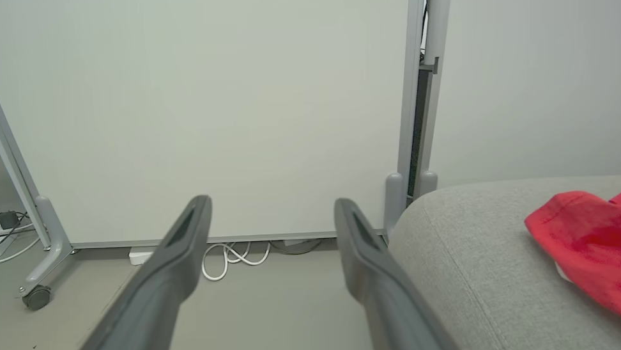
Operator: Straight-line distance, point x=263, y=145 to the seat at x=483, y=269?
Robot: roughly 0.535 m
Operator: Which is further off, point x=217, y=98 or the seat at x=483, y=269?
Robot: point x=217, y=98
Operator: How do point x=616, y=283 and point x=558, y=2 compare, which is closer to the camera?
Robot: point x=616, y=283
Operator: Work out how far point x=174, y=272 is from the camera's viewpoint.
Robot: roughly 0.073 m
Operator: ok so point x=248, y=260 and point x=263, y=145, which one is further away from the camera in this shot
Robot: point x=248, y=260
